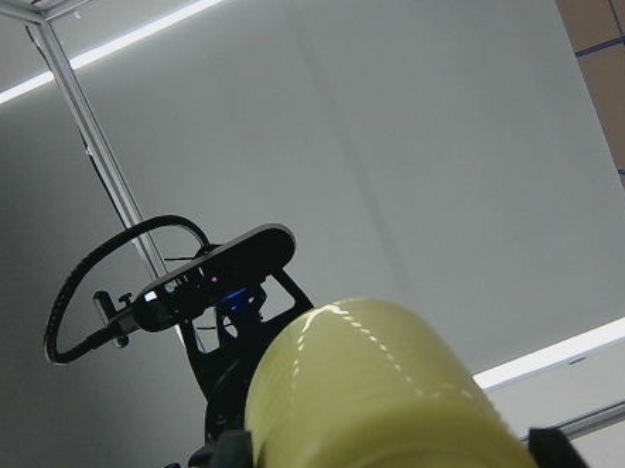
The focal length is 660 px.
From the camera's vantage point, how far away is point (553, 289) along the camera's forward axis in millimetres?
2404

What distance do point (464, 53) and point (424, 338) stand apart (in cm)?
228.9

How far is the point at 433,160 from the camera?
93.30 inches

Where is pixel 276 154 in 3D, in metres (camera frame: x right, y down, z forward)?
(-0.132, -0.292, 2.428)

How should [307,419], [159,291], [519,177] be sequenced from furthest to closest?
[519,177]
[159,291]
[307,419]

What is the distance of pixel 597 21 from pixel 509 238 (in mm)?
1413

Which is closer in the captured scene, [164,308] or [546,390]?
[164,308]

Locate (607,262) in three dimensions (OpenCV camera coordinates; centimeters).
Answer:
(107.8, 10.4, 236.3)

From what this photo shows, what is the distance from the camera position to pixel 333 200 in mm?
2436

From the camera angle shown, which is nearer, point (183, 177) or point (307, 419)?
point (307, 419)

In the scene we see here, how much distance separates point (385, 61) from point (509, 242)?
80.0 centimetres

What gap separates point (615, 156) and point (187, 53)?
1.64 metres

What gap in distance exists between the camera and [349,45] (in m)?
2.33

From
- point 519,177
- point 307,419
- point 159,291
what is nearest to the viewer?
point 307,419

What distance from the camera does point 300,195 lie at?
2.45 m

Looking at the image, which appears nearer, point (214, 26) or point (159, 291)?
point (159, 291)

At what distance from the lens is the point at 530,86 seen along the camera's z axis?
2.29 m

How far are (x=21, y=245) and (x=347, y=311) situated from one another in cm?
260.8

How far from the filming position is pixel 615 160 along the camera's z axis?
1.23 m

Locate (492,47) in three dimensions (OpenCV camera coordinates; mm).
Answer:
(633, -657, 2277)

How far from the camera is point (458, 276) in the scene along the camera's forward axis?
243.5cm

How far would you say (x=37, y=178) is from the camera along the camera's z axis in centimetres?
248.5

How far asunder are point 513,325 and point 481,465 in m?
2.46
